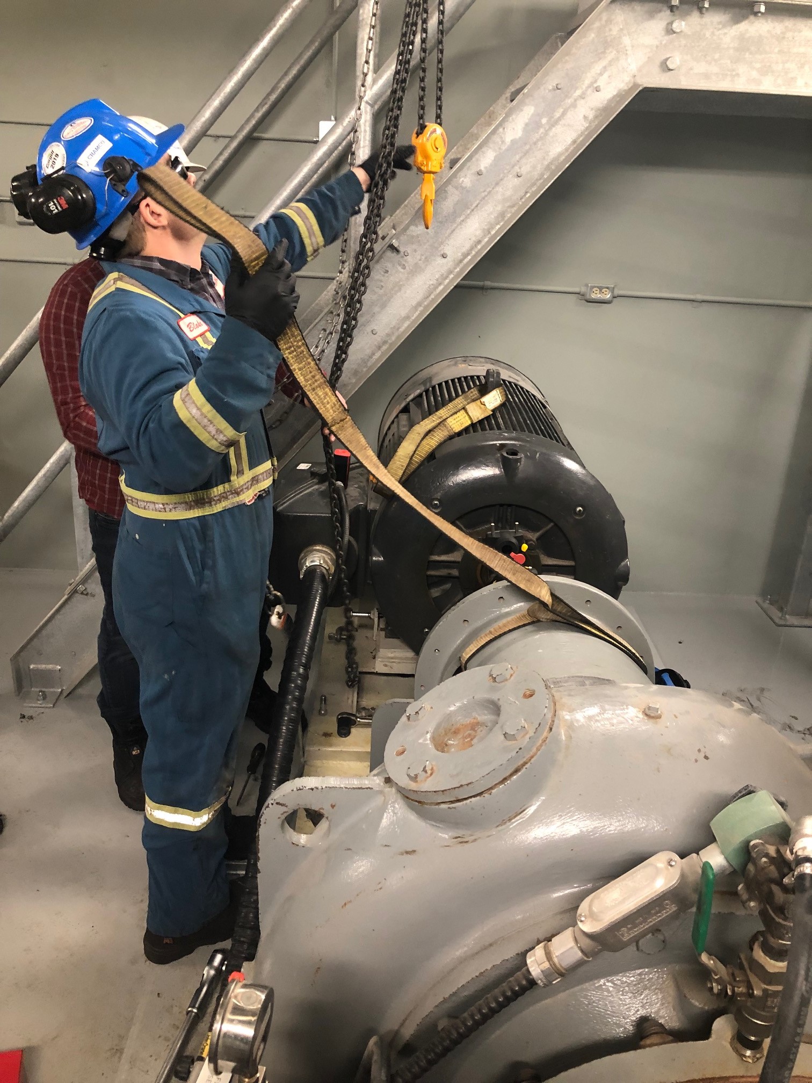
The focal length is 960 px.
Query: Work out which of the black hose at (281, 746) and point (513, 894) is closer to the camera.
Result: Point (513, 894).
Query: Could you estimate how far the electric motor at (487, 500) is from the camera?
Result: Approximately 6.4 ft.
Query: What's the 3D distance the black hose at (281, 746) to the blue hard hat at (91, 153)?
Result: Approximately 3.7 ft.
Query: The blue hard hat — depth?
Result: Approximately 5.7 ft.
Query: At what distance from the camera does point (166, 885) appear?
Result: Approximately 6.3 ft.
